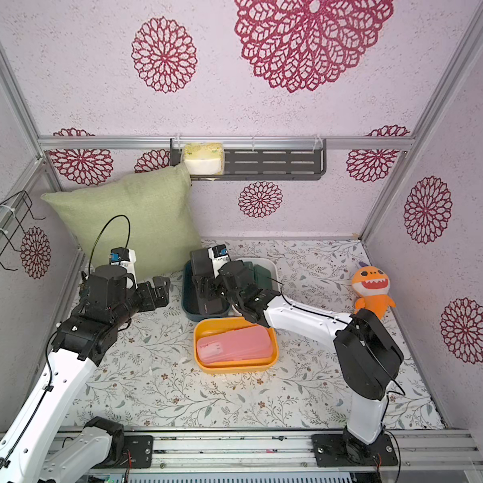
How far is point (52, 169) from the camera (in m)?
1.008
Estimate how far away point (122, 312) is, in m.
0.578
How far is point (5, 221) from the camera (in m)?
0.778
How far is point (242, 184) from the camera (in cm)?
110.3
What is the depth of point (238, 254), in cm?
119.4
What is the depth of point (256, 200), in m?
1.156
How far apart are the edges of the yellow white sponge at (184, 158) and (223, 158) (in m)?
0.122
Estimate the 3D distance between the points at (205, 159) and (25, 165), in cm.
54.9
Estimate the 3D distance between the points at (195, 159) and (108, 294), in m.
0.569
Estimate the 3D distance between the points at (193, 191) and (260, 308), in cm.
63.2
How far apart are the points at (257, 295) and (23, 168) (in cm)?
79.8
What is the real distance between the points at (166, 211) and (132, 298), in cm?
36.4
